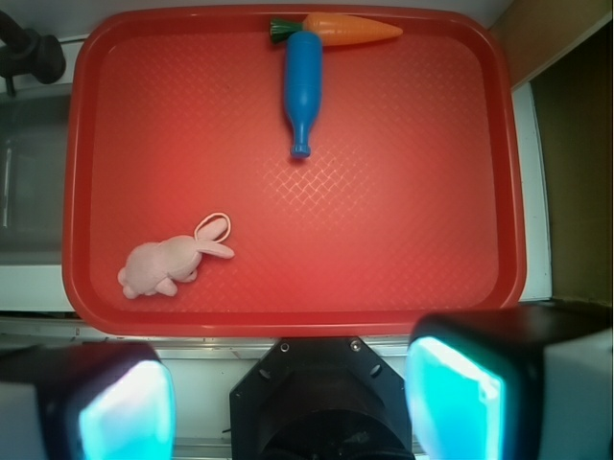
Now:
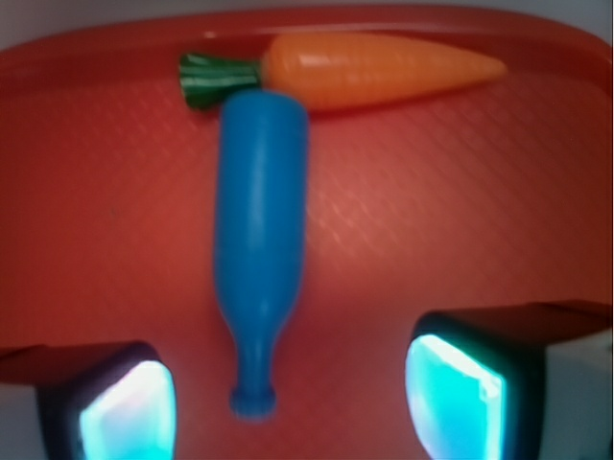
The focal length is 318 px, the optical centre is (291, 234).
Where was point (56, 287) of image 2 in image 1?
[197, 123]
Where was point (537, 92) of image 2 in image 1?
[421, 42]
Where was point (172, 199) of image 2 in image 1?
[257, 83]
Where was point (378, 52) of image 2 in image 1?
[349, 22]
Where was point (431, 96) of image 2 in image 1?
[373, 43]
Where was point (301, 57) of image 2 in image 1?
[320, 21]
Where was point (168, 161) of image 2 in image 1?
[255, 67]
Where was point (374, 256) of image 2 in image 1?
[350, 107]
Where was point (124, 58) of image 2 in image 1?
[235, 20]
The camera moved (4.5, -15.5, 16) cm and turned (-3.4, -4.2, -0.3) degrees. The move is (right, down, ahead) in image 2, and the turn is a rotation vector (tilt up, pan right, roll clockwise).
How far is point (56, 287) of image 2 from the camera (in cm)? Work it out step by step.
Same point in image 1: (197, 123)
Lens distortion: too large to triangulate
Estimated depth ≈ 14.8 cm
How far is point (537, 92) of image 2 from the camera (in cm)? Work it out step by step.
Same point in image 1: (421, 42)
Lens distortion: too large to triangulate
Estimated depth ≈ 14.0 cm
